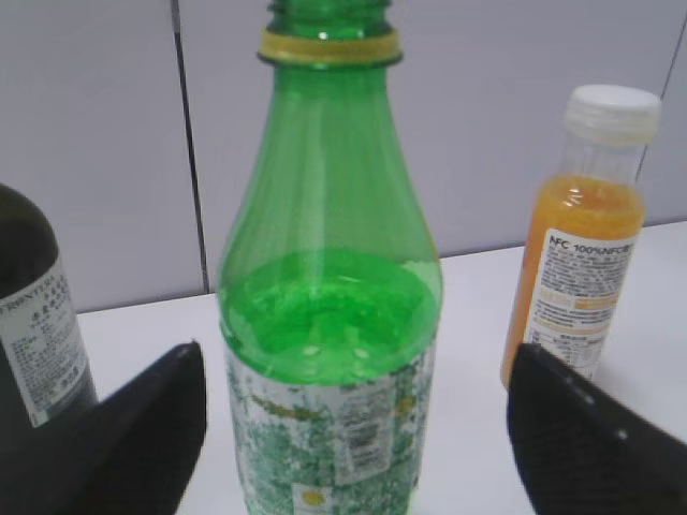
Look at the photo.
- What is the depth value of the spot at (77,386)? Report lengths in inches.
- approx. 8.9 in
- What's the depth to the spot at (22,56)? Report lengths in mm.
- approx. 305 mm
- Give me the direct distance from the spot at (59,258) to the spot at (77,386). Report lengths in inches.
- approx. 2.2 in
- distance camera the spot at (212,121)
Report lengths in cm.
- approx. 35.5 cm
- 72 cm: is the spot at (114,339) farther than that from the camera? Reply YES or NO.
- NO
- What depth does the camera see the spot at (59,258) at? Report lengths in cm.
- approx. 21.5 cm
